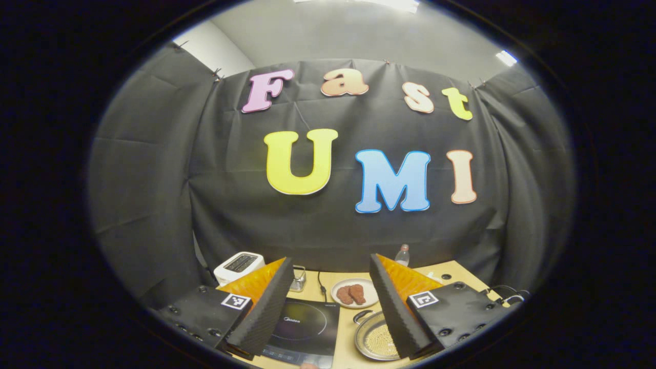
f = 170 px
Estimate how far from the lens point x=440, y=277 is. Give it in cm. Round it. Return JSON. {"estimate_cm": 53}
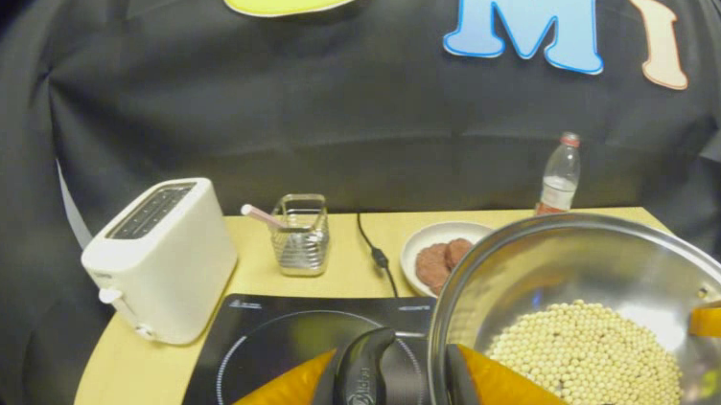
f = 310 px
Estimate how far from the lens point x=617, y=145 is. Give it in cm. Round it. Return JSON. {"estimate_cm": 50}
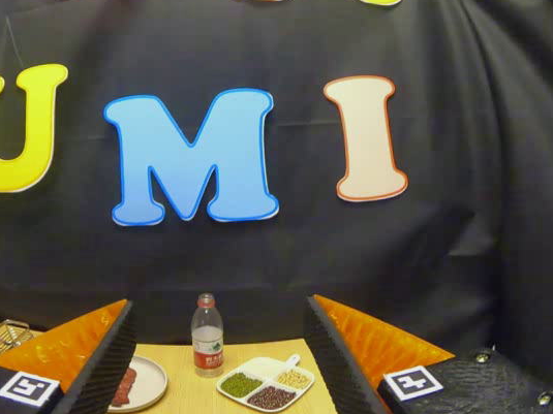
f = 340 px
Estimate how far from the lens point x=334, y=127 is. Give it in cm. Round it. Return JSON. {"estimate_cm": 68}
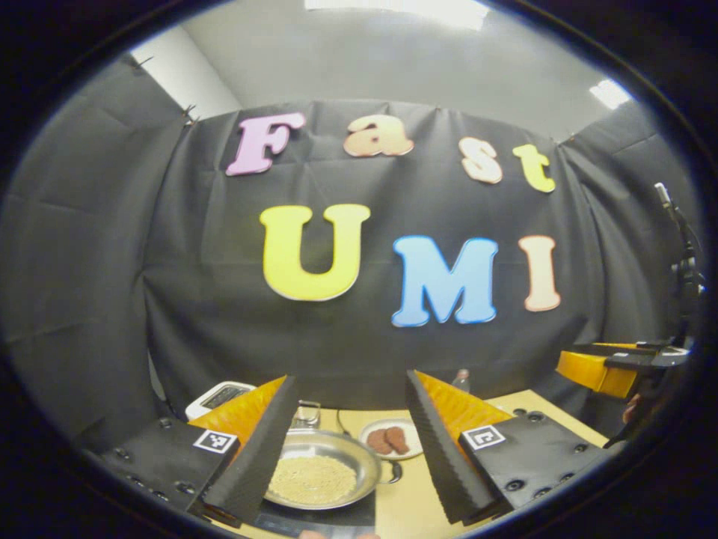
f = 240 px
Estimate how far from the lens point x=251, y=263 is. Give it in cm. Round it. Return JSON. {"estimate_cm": 52}
